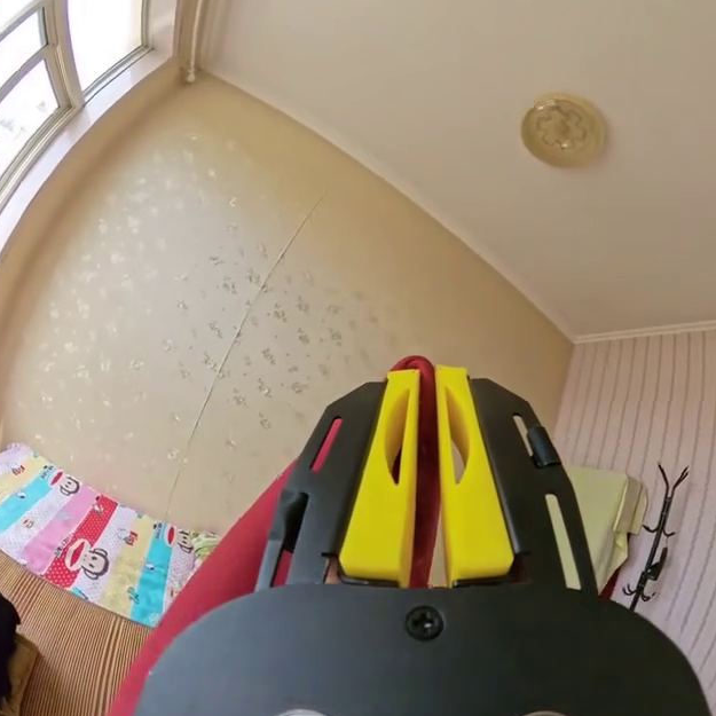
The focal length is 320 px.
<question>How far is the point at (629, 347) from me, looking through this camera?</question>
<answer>198.6 centimetres</answer>
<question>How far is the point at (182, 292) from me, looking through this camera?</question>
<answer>166.4 centimetres</answer>
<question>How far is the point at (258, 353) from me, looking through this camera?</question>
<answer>176.2 centimetres</answer>
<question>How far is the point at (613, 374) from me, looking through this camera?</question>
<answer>201.7 centimetres</answer>
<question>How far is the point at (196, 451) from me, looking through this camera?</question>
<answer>162.3 centimetres</answer>
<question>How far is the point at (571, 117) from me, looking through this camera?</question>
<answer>99.9 centimetres</answer>
